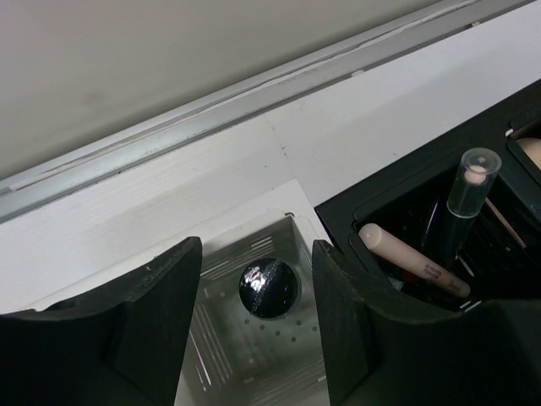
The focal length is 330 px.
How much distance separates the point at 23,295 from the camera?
11.28 inches

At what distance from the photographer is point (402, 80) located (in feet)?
1.052

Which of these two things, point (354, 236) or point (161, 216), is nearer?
point (354, 236)

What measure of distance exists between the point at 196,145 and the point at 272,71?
0.372 ft

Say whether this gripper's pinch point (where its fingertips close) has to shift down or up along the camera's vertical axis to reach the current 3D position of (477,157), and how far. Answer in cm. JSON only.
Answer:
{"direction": "up", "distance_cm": 4.0}

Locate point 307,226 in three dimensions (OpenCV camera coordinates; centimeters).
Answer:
(1.9, 0.8, 15.6)

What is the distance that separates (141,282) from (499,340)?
84 millimetres

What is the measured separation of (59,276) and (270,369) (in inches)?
7.88

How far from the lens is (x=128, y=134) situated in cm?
33.6

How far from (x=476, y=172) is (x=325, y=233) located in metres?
0.074

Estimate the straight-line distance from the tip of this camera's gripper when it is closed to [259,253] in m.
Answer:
0.025

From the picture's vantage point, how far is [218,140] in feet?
1.034

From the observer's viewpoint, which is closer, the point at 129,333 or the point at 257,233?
the point at 129,333

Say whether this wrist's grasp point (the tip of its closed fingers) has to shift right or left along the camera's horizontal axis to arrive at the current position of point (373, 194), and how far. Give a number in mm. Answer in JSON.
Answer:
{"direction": "right", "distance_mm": 56}

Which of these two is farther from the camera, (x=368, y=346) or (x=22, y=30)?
(x=22, y=30)

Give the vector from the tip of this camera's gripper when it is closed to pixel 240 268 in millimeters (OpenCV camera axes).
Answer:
(-9, 16, 33)

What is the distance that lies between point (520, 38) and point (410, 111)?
5.51 inches

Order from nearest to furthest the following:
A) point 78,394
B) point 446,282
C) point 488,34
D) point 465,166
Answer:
point 78,394
point 465,166
point 446,282
point 488,34

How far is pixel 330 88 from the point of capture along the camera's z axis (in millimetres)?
325

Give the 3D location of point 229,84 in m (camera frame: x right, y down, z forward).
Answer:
(-0.040, -0.130, 0.347)

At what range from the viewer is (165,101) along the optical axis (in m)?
0.332

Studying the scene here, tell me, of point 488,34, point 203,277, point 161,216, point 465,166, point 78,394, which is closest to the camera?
point 78,394

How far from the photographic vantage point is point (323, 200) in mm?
292

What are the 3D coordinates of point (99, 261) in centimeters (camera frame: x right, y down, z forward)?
(-14.9, 4.7, 29.0)

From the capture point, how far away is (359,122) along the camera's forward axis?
0.312m

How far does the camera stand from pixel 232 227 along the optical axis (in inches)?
6.22

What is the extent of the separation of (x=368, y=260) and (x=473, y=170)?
0.063 m
